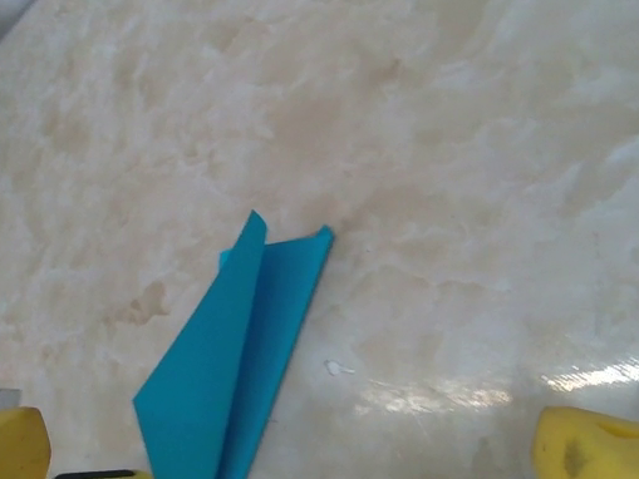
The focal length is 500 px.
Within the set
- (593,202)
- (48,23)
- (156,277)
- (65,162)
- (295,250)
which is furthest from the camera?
(48,23)

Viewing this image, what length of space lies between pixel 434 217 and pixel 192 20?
10.33 inches

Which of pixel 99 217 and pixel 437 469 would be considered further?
pixel 99 217

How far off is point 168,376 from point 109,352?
169 millimetres

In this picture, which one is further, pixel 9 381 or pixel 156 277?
pixel 9 381

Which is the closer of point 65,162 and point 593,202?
point 593,202

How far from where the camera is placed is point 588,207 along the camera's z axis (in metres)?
0.193

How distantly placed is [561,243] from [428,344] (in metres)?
0.067

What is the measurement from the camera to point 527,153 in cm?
21.0

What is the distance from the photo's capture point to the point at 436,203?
22.9cm

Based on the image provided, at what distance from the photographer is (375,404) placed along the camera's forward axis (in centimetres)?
22.7

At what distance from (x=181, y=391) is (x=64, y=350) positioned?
0.755 feet

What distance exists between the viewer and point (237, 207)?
306 millimetres

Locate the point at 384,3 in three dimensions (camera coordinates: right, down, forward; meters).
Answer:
(0.035, -0.127, 0.269)

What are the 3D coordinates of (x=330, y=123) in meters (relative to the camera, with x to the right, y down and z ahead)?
(0.006, -0.064, 0.275)

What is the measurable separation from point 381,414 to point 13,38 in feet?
2.220

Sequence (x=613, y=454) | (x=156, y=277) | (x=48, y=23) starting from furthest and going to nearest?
(x=48, y=23), (x=156, y=277), (x=613, y=454)

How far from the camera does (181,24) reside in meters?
0.383

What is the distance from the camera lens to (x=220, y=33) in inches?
13.80

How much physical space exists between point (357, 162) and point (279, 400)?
0.132 meters

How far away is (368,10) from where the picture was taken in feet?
0.903

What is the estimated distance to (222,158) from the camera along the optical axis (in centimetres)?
32.3

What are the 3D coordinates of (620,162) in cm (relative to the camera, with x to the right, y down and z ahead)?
(11.2, -2.9, 19.0)
